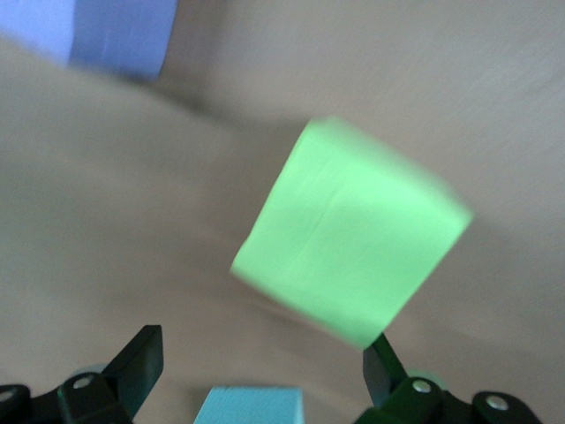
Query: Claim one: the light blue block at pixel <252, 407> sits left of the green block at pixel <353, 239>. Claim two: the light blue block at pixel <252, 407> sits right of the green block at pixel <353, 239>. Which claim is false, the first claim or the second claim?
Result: the second claim
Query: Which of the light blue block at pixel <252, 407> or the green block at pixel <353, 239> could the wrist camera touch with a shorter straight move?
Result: the green block
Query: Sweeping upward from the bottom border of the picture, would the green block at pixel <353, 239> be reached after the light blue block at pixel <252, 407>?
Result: yes
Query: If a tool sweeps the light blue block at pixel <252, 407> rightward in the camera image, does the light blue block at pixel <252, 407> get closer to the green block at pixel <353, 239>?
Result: yes
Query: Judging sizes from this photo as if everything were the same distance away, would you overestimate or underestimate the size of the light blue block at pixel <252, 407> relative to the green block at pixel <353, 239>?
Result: underestimate
